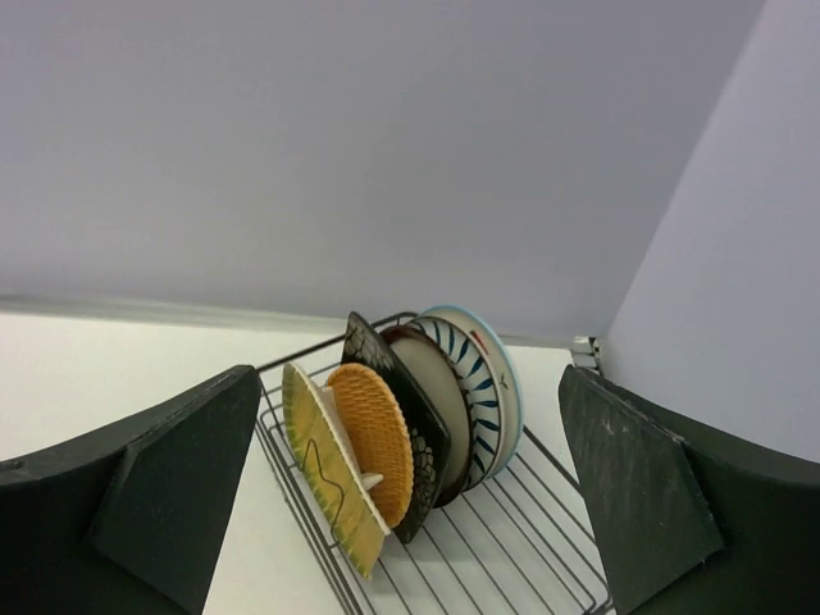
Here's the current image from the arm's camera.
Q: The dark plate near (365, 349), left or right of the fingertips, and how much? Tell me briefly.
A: 4.3 centimeters to the left, more or less.
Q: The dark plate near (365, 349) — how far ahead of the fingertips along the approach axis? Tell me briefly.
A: Estimated 23.0 centimeters.
